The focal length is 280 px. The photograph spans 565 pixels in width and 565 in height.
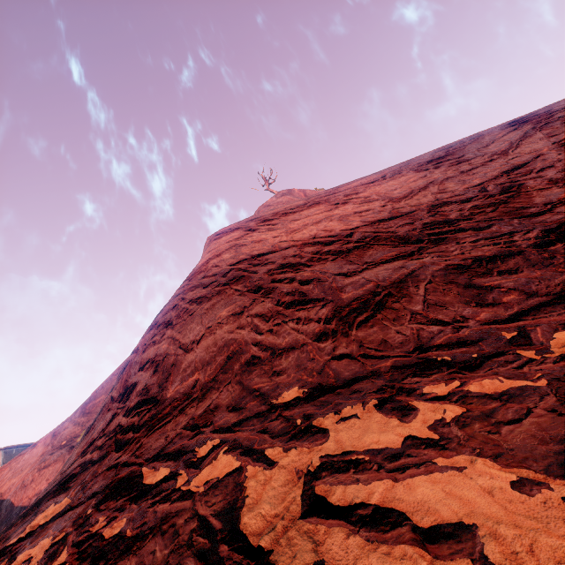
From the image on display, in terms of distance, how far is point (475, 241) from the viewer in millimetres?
4336

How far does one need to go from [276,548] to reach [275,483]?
0.45m

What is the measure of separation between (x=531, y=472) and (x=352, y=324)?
2.42 m

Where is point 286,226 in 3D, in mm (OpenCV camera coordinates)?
(122, -1722, 8680)

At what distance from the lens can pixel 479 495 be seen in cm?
126

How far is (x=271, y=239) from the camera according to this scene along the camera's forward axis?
7957 mm

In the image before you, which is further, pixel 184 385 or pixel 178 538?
pixel 184 385

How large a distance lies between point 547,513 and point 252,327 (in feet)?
12.4

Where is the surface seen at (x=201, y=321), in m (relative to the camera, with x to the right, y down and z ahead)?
(-1.51, 0.73, 5.29)

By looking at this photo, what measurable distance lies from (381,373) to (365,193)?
7843mm

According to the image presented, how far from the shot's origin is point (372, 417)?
2.17 m

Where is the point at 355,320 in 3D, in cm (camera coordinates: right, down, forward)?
(96, 49, 371)

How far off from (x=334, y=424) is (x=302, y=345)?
1.50 metres

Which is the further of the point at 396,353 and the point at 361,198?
the point at 361,198

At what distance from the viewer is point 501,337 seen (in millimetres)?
2531

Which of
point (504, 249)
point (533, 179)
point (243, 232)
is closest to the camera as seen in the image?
point (504, 249)

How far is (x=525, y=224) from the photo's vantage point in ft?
13.9

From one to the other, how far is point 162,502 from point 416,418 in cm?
206

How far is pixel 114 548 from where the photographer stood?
1.99 meters

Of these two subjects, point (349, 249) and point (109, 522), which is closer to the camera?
point (109, 522)

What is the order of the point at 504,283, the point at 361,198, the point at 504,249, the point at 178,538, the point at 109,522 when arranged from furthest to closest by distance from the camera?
the point at 361,198 → the point at 504,249 → the point at 504,283 → the point at 109,522 → the point at 178,538

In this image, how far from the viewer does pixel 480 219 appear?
506cm

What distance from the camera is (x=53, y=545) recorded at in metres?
2.41
